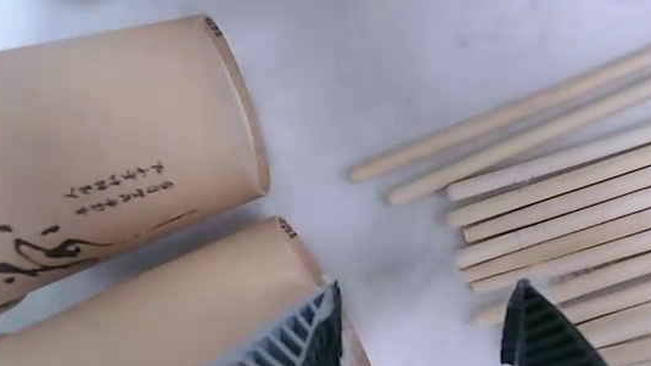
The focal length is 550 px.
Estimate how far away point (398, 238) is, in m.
0.184
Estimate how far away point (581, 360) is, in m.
0.098
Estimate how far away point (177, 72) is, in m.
0.150
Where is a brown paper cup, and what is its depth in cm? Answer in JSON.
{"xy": [122, 138], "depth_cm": 14.5}
